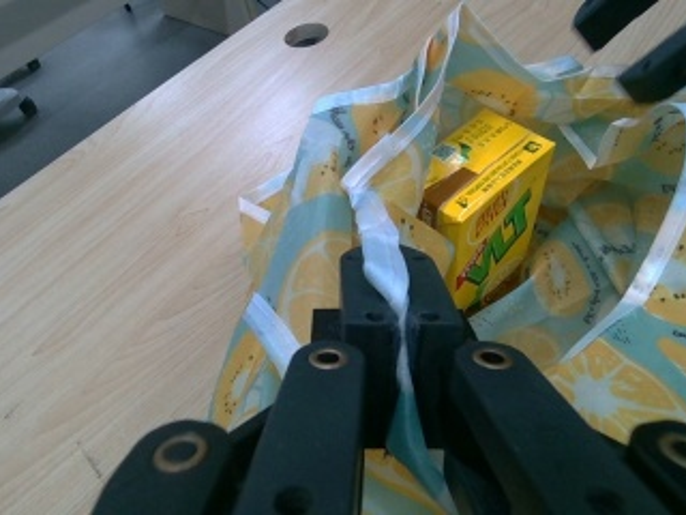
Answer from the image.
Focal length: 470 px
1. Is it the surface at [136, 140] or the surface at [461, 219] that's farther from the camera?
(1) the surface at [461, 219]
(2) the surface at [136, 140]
2
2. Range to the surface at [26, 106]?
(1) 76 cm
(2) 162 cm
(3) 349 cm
2
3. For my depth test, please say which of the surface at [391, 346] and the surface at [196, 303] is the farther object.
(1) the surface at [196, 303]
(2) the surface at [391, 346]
1
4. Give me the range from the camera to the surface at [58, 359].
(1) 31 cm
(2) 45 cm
1
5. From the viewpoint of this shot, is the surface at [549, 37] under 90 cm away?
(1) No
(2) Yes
2
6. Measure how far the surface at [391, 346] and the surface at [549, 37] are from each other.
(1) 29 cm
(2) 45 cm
2
